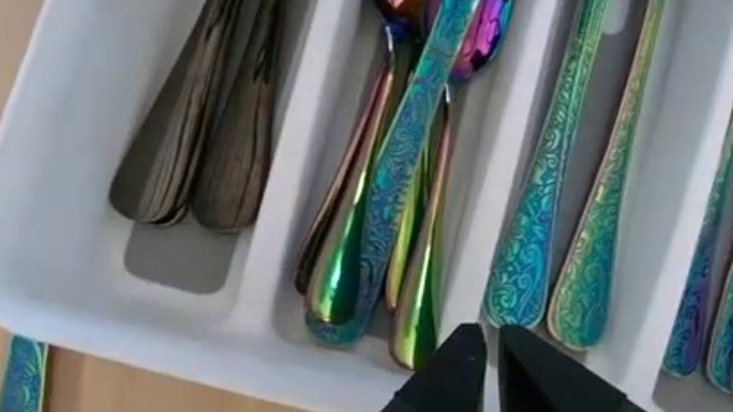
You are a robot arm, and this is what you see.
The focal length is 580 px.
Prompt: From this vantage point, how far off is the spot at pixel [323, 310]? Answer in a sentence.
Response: Seen from the camera, the spot at pixel [323, 310] lies at a depth of 16.7 cm.

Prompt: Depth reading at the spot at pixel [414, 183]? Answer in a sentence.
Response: From the lens, the spot at pixel [414, 183] is about 17.6 cm away.

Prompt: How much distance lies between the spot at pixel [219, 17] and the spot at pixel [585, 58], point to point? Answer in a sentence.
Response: As the crow flies, the spot at pixel [219, 17] to the spot at pixel [585, 58] is 11.7 cm.

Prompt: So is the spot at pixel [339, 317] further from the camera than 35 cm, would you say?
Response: nope

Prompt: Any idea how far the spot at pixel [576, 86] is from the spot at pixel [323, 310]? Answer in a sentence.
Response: In the real scene, the spot at pixel [576, 86] and the spot at pixel [323, 310] are separated by 10.9 cm, point to point.

